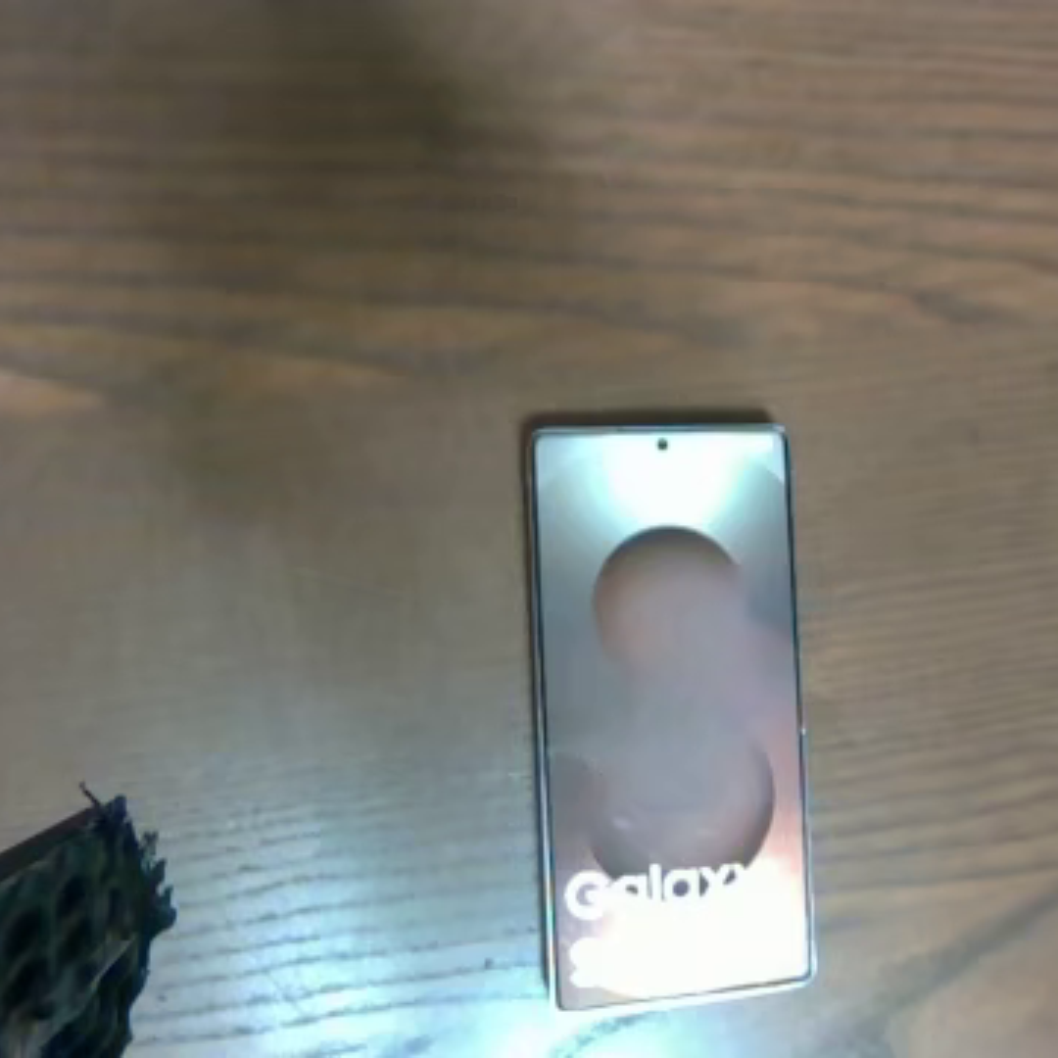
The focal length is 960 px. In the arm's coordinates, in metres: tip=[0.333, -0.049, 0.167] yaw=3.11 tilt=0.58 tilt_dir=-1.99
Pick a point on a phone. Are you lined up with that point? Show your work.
Phone: at (665, 606)
Where the gripper would land: (453, 700)
Error right in the picture ≈ 0.058 m
Error up in the picture ≈ 0.027 m
Picture right, in the arm's axes = (cos(yaw), sin(yaw)) = (cos(3.11), sin(3.11)) = (-1.000, 0.032)
Picture up, in the arm's axes = (-sin(yaw), cos(yaw)) = (-0.032, -1.000)
Move = error right · picture right + error up · picture up = 0.058 · (-1.000, 0.032) + 0.027 · (-0.032, -1.000) = (-0.059, -0.025) m
Goal = tip + move = (0.333, -0.049) + (-0.059, -0.025) = (0.274, -0.074) m
Distance to move = √((-0.059)² + (-0.025)²) = 0.064 m
Lined up (within 0.02 m)? 0.064 ≥ 0.02, so no
